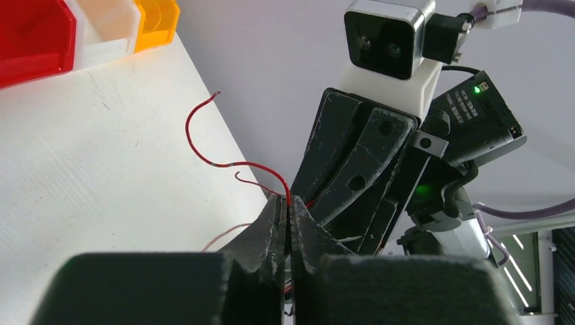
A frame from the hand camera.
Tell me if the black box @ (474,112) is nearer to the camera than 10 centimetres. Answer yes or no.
No
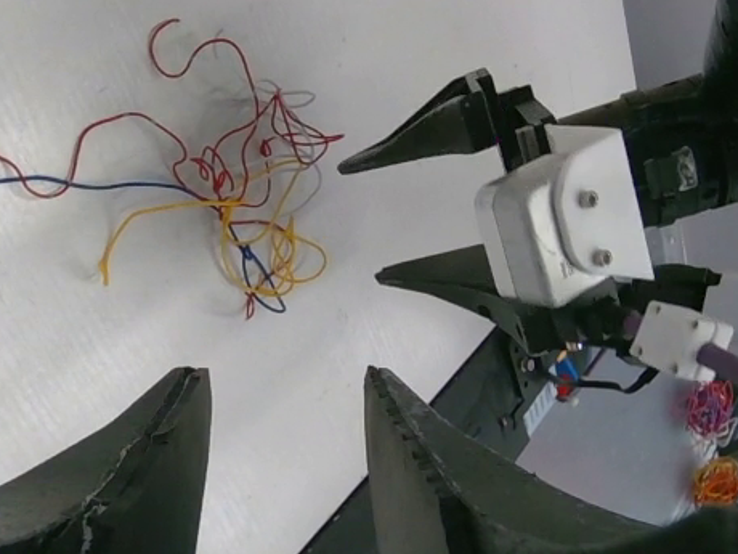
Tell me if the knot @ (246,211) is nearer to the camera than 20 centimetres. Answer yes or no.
No
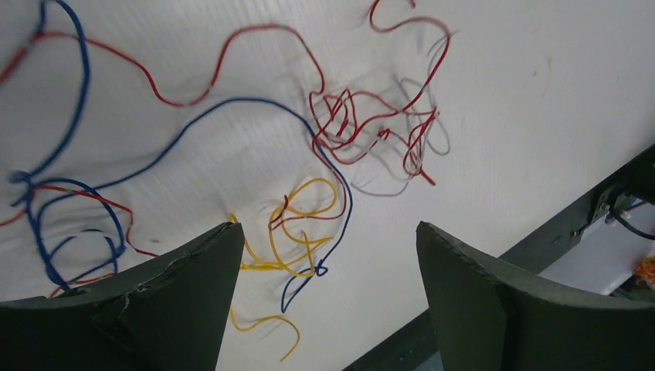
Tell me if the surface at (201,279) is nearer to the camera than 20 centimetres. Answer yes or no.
Yes
